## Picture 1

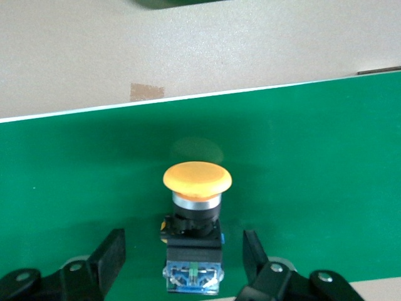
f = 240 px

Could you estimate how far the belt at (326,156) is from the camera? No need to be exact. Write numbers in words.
One hundred fifty-six millimetres.

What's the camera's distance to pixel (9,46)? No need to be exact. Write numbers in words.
Two hundred millimetres.

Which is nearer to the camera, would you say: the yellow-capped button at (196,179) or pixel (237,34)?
The yellow-capped button at (196,179).

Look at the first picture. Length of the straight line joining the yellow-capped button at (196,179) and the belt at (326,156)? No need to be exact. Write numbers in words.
Eighty-seven millimetres.

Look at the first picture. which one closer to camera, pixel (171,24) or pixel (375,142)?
Pixel (375,142).

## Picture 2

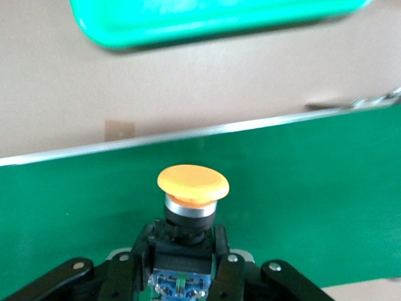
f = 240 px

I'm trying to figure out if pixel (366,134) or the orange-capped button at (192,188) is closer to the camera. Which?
The orange-capped button at (192,188).

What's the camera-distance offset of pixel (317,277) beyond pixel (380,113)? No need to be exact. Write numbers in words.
Thirty millimetres.

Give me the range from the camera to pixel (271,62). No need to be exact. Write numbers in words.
Two hundred twenty-eight millimetres.

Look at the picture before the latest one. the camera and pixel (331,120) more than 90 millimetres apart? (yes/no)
Yes.

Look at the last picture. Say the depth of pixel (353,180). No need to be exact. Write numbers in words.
One hundred eighty-six millimetres.

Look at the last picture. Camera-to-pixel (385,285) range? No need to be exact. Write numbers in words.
Two hundred ninety-nine millimetres.

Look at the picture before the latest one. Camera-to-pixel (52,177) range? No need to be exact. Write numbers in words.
One hundred fifty-five millimetres.

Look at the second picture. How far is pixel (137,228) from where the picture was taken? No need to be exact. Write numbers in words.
One hundred eighty-six millimetres.

